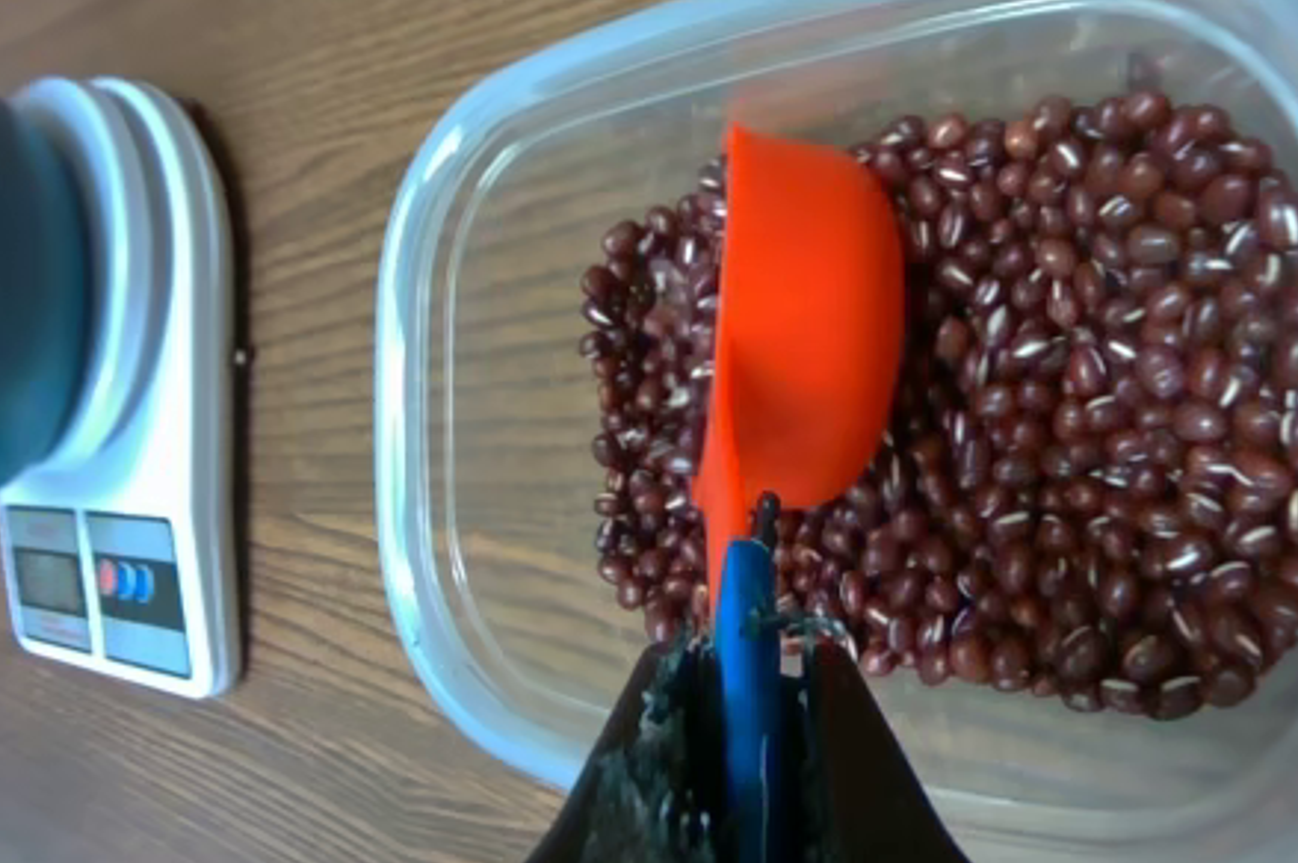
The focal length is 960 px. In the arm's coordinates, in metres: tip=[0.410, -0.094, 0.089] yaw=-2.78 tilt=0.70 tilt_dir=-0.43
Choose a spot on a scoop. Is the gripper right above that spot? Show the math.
Scoop: pixel (808, 326)
Going straight down, the gripper lands at: (992, 581)
Gap right in the picture ≈ -0.019 m
Gap up in the picture ≈ 0.039 m
Picture right, in the arm's axes = (cos(yaw), sin(yaw)) = (cos(-2.78), sin(-2.78)) = (-0.935, -0.354)
Picture up, in the arm's axes = (-sin(yaw), cos(yaw)) = (0.354, -0.935)
Move = gap right * picture right + gap up * picture up = -0.019 * (-0.935, -0.354) + 0.039 * (0.354, -0.935) = (0.032, -0.030) m
Target = tip + move = (0.410, -0.094) + (0.032, -0.030) = (0.442, -0.124) m
Distance to move = sqrt(0.032^2 + (-0.030)^2) = 0.044 m
Lined up (within 0.02 m)? 0.044 >= 0.02, so no
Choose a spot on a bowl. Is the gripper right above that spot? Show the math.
Bowl: pixel (1000, 10)
Going straight down, the gripper lands at: (992, 581)
Gap right in the picture ≈ 0.013 m
Gap up in the picture ≈ 0.077 m
Picture right, in the arm's axes = (cos(yaw), sin(yaw)) = (cos(-2.78), sin(-2.78)) = (-0.935, -0.354)
Picture up, in the arm's axes = (-sin(yaw), cos(yaw)) = (0.354, -0.935)
Move = gap right * picture right + gap up * picture up = 0.013 * (-0.935, -0.354) + 0.077 * (0.354, -0.935) = (0.015, -0.077) m
Target = tip + move = (0.410, -0.094) + (0.015, -0.077) = (0.425, -0.171) m
Distance to move = sqrt(0.015^2 + (-0.077)^2) = 0.078 m
Lined up (within 0.02 m)? 0.078 >= 0.02, so no
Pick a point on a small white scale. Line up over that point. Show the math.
Small white scale: pixel (119, 509)
Going straight down, the gripper lands at: (992, 581)
Gap right in the picture ≈ -0.323 m
Gap up in the picture ≈ -0.014 m, after correcting for the viewing angle (in raw pixels, the point is above the landing spot)
Picture right, in the arm's axes = (cos(yaw), sin(yaw)) = (cos(-2.78), sin(-2.78)) = (-0.935, -0.354)
Picture up, in the arm's axes = (-sin(yaw), cos(yaw)) = (0.354, -0.935)
Move = gap right * picture right + gap up * picture up = -0.323 * (-0.935, -0.354) + (-0.014) * (0.354, -0.935) = (0.297, 0.127) m
Target = tip + move = (0.410, -0.094) + (0.297, 0.127) = (0.707, 0.033) m
Distance to move = sqrt(0.297^2 + 0.127^2) = 0.323 m
Already lined up (within 0.02 m)? 0.323 >= 0.02, so no
